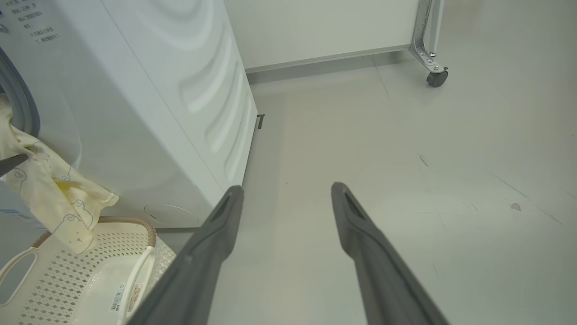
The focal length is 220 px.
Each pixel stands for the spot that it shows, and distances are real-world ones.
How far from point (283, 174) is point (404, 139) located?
0.342 m

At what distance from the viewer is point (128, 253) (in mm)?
447

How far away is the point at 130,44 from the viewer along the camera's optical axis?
0.251 metres

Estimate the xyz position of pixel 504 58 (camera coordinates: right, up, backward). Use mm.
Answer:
(785, 372, -773)

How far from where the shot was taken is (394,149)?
1.923 ft

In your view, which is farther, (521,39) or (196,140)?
(521,39)

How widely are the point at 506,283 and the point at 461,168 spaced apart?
0.825ft

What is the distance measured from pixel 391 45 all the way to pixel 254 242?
0.778 metres

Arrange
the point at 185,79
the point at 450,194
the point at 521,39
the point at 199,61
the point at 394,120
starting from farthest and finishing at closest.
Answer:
the point at 521,39 → the point at 394,120 → the point at 450,194 → the point at 199,61 → the point at 185,79

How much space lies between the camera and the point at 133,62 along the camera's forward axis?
254 mm

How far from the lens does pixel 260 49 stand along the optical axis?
77.8cm

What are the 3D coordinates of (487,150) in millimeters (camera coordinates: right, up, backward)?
(486, 22, -531)

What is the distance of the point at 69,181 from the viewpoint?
0.341 meters

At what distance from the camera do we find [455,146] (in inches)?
21.94

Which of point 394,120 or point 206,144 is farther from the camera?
point 394,120

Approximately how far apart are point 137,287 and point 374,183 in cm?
50.2

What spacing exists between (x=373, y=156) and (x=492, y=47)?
76.5cm

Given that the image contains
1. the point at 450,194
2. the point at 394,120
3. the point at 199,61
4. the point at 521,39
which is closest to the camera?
the point at 199,61

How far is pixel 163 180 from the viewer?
0.353 m

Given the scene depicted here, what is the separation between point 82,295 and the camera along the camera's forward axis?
1.448 ft

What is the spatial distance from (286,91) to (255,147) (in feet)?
1.021

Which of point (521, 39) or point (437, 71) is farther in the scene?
point (521, 39)

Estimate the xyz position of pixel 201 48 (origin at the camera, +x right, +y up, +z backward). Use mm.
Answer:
(-166, 210, -412)
